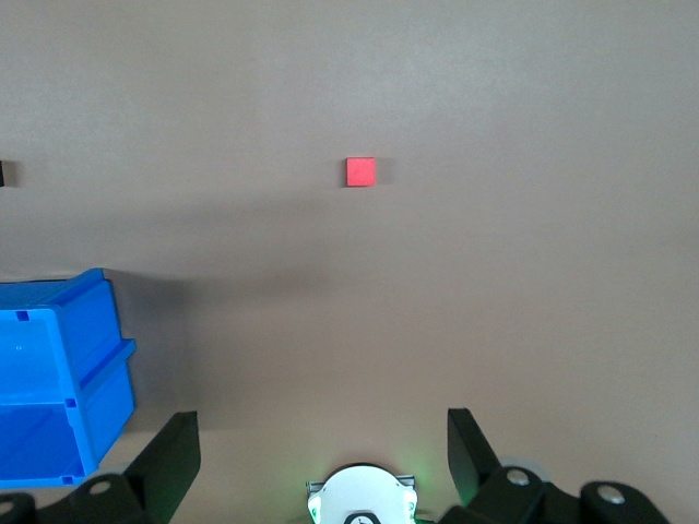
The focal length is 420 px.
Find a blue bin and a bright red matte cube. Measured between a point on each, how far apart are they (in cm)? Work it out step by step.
Blue bin: at (67, 397), depth ≈ 49.9 cm
Bright red matte cube: at (360, 168), depth ≈ 54.3 cm
Offset across the image ≈ 45.1 cm
Depth offset = 54.3 − 49.9 = 4.4 cm
Distance = √(offset across the image² + depth offset²) = √(45.1² + 4.4²) = 45.3 cm
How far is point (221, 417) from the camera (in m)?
0.687
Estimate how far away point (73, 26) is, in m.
0.519
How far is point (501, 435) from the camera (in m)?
0.699
